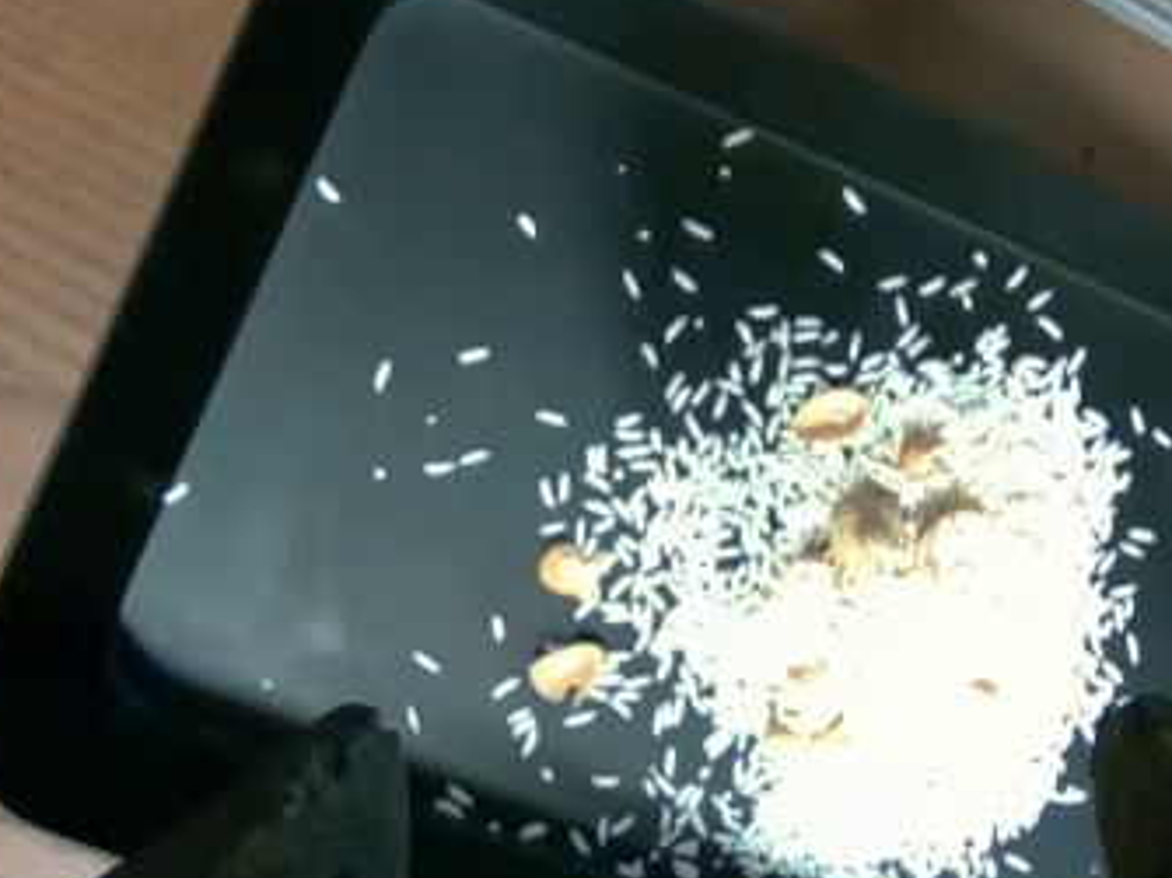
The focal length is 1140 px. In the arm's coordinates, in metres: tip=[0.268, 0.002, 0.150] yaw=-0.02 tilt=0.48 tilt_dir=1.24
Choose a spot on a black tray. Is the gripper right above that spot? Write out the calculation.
Black tray: at (197, 617)
Going straight down, the gripper lands at: (624, 513)
Error right in the picture ≈ -0.090 m
Error up in the picture ≈ -0.022 m
Picture right, in the arm's axes = (cos(yaw), sin(yaw)) = (cos(-0.02), sin(-0.02)) = (1.000, -0.020)
Picture up, in the arm's axes = (-sin(yaw), cos(yaw)) = (0.020, 1.000)
Move = error right * picture right + error up * picture up = -0.090 * (1.000, -0.020) + (-0.022) * (0.020, 1.000) = (-0.090, -0.020) m
Target = tip + move = (0.268, 0.002) + (-0.090, -0.020) = (0.178, -0.018) m
Distance to move = sqrt((-0.090)^2 + (-0.020)^2) = 0.092 m
Lined up (within 0.02 m)? 0.092 >= 0.02, so no
